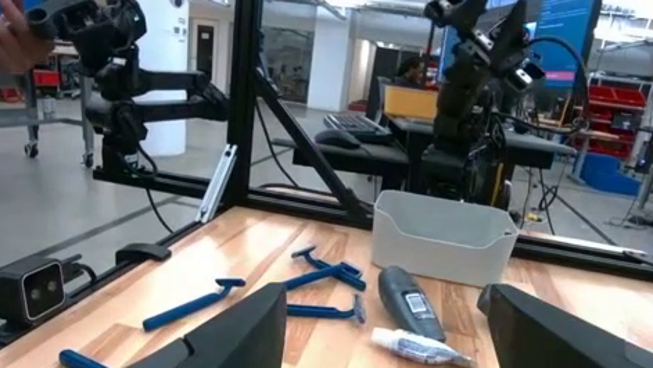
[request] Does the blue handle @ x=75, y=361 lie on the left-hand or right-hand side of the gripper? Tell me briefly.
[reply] From what I can see, left.
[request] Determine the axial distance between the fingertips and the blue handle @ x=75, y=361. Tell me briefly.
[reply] Roughly 7.7 inches.
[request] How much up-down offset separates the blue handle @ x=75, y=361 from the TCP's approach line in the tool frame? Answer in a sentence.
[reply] I'd say 6.6 inches down.
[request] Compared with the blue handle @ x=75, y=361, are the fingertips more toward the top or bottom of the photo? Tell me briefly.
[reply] The fingertips are nearer the top of the photo than the blue handle @ x=75, y=361.
